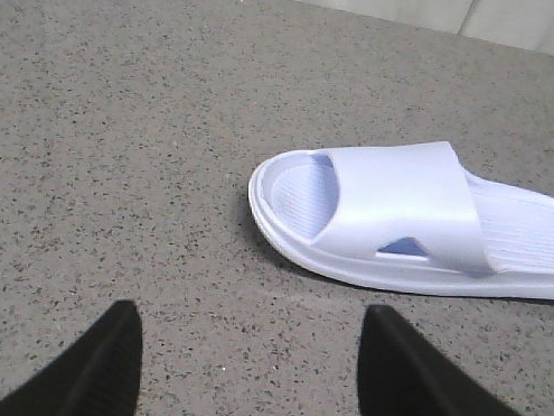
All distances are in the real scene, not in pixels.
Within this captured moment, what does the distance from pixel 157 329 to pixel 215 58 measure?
25.6cm

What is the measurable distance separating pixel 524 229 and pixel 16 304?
30.5 cm

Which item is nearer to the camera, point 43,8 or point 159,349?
point 159,349

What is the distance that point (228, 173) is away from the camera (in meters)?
0.37

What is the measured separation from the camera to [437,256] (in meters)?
0.31

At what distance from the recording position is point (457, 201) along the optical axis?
31.1 cm

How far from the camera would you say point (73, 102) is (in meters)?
0.38

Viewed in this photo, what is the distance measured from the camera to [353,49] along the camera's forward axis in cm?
52.3

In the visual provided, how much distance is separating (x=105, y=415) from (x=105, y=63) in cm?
37.0

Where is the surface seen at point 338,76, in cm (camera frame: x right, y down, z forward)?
(5.4, -11.6, 48.5)

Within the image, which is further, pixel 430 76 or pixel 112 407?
pixel 430 76

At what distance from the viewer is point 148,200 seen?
0.33 m

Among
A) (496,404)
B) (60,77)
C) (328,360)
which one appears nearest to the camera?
(496,404)

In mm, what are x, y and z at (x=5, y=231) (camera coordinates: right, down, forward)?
(-146, 13, 293)

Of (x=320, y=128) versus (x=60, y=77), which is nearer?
(x=60, y=77)

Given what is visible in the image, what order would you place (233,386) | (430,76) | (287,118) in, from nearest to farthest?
(233,386) → (287,118) → (430,76)

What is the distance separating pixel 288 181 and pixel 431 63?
27.8 cm

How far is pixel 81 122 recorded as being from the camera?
364 millimetres

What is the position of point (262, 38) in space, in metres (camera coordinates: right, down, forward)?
(-0.013, -0.154, 0.496)

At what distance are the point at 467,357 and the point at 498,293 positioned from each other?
0.05m

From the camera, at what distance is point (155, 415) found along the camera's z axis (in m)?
0.25

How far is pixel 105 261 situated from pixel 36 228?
0.142 feet

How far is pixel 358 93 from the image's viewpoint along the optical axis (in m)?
0.47
